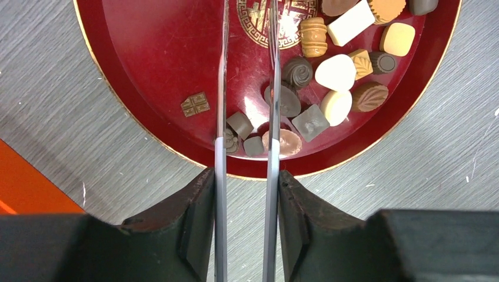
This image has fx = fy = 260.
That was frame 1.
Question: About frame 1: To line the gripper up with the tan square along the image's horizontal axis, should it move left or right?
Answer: right

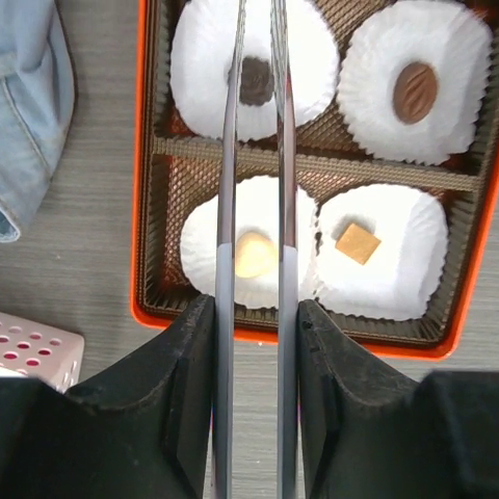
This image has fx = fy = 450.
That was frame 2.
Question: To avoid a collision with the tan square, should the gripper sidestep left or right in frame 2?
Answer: left

